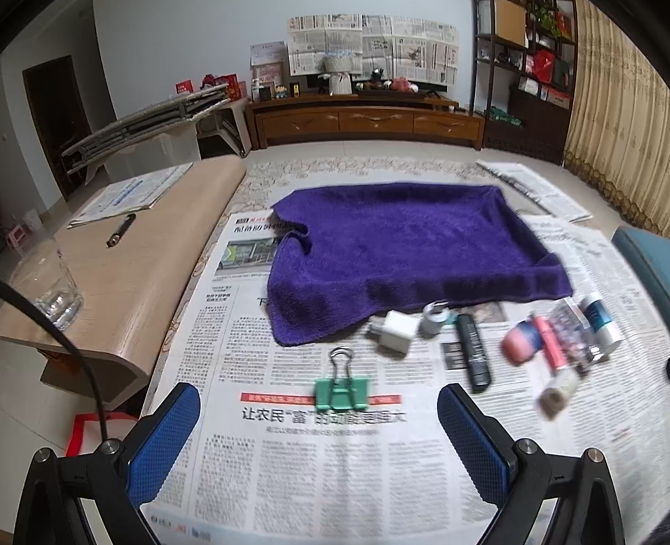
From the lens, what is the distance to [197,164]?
53.4 centimetres

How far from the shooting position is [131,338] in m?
0.222

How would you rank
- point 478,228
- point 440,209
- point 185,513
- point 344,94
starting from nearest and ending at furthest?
point 185,513, point 478,228, point 440,209, point 344,94

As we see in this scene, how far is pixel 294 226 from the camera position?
0.338m

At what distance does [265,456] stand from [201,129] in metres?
2.256

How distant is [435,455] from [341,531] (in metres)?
0.091

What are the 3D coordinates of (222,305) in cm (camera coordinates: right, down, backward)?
(-12.4, 3.5, -29.5)

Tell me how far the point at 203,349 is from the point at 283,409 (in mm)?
106

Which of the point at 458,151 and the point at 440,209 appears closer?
the point at 440,209

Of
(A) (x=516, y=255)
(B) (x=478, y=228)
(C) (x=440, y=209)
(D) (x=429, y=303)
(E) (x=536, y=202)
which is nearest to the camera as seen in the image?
(D) (x=429, y=303)

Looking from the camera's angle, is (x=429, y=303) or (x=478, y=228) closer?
(x=429, y=303)

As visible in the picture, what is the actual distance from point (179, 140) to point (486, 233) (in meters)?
1.463

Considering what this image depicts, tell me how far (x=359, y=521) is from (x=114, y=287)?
345 mm

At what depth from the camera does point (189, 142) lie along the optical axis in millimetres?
1349

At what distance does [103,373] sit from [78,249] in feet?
0.739

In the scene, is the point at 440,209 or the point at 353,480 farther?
the point at 440,209

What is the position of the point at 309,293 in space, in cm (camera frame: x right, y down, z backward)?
(-2.3, 1.9, -25.7)

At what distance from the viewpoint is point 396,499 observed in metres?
0.151

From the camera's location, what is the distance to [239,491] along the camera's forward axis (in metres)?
0.156

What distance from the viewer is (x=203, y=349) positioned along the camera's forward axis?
252 mm

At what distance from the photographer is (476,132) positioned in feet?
6.264

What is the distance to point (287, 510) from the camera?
147 mm

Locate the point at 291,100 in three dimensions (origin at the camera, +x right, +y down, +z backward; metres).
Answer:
(-0.294, -1.265, -1.793)
